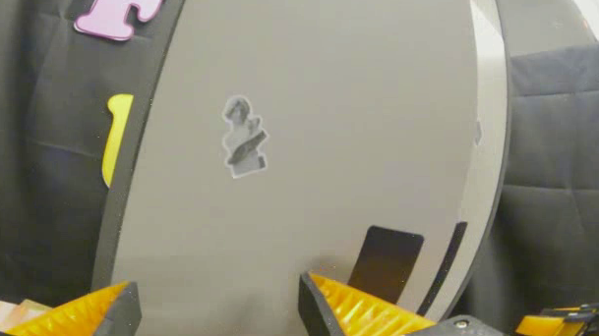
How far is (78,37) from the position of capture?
0.625 meters

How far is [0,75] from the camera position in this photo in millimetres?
500

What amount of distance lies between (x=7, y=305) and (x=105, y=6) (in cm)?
98.1

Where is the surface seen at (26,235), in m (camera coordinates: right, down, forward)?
(-0.688, 0.242, 0.580)

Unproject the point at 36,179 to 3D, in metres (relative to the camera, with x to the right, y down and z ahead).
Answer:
(-0.652, 0.060, 0.594)

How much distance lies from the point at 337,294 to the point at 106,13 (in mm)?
940

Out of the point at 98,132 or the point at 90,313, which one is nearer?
the point at 90,313

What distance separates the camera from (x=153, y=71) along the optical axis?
26.3 cm

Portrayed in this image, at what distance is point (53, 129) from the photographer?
613 millimetres

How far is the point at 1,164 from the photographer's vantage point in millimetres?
529

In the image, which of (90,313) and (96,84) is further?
(96,84)

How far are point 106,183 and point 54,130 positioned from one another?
0.215 meters

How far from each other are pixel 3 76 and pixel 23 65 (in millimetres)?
67

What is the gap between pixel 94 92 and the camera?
2.197 ft

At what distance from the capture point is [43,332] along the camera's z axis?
0.068 m

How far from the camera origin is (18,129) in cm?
55.2

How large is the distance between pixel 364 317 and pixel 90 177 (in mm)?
797

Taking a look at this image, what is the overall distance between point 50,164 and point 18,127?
147 mm

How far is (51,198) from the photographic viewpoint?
620 millimetres

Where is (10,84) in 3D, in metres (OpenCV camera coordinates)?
(-0.730, -0.225, 0.523)
